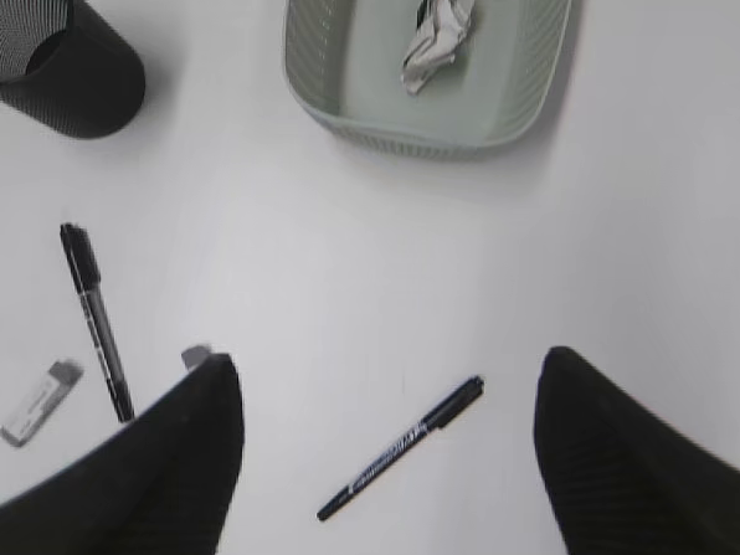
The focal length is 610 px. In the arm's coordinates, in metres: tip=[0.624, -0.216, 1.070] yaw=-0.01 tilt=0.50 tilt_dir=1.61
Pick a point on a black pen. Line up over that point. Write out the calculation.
Black pen: at (437, 419)
Spot straight below the gripper: (396, 341)
Error right in the image ≈ 0.026 m
Error up in the image ≈ -0.050 m
Image right, in the arm's axes = (cos(yaw), sin(yaw)) = (cos(-0.01), sin(-0.01)) = (1.000, -0.010)
Image up, in the arm's axes = (-sin(yaw), cos(yaw)) = (0.010, 1.000)
Move = error right × image right + error up × image up = 0.026 × (1.000, -0.010) + (-0.050) × (0.010, 1.000) = (0.025, -0.050) m
New position = tip + move = (0.624, -0.216) + (0.025, -0.050) = (0.649, -0.266) m
Distance to move = √(0.025² + (-0.050)²) = 0.056 m
Already lined up (within 0.02 m)? 0.056 ≥ 0.02, so no
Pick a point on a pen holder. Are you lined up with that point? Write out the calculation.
Pen holder: at (70, 73)
Spot straight below the gripper: (396, 341)
Error right in the image ≈ -0.180 m
Error up in the image ≈ 0.153 m
Image right, in the arm's axes = (cos(yaw), sin(yaw)) = (cos(-0.01), sin(-0.01)) = (1.000, -0.010)
Image up, in the arm's axes = (-sin(yaw), cos(yaw)) = (0.010, 1.000)
Move = error right × image right + error up × image up = -0.180 × (1.000, -0.010) + 0.153 × (0.010, 1.000) = (-0.178, 0.155) m
New position = tip + move = (0.624, -0.216) + (-0.178, 0.155) = (0.446, -0.061) m
Distance to move = √((-0.178)² + 0.155²) = 0.236 m
Lined up (within 0.02 m)? 0.236 ≥ 0.02, so no
